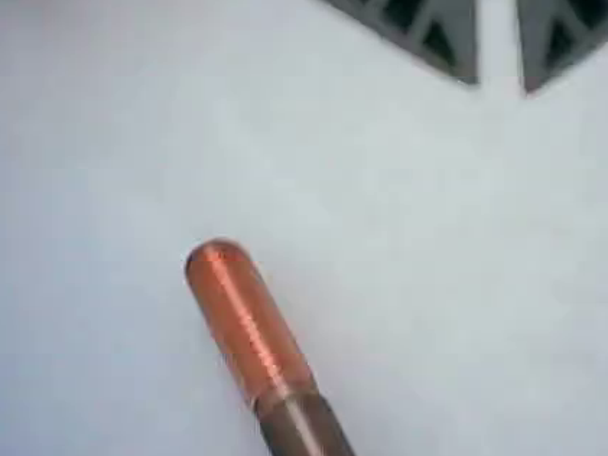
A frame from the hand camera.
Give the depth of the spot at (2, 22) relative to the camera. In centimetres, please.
That's 14.8 centimetres.
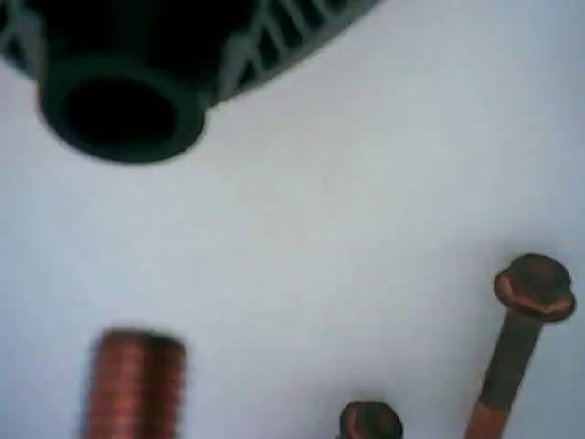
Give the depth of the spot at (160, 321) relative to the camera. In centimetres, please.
That's 21.2 centimetres.
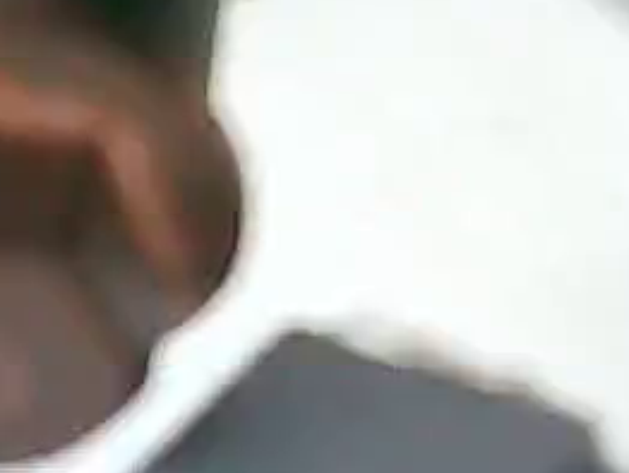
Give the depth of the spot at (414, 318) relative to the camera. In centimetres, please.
That's 27.8 centimetres.
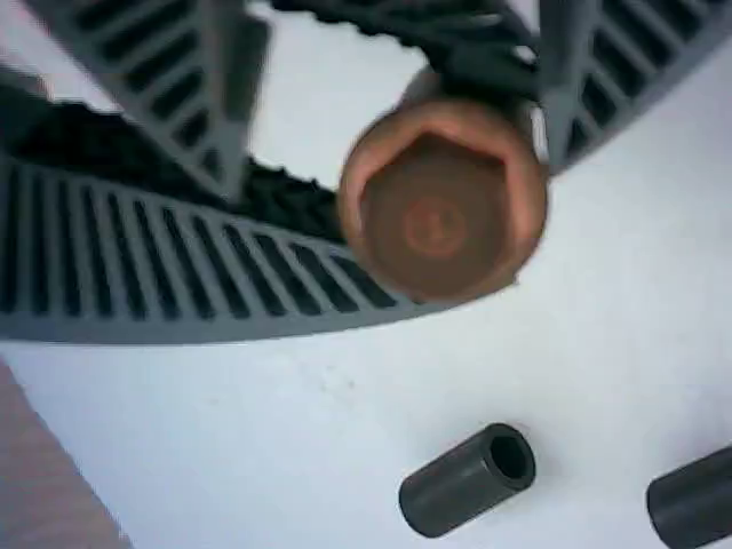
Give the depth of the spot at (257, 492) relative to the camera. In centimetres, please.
That's 18.0 centimetres.
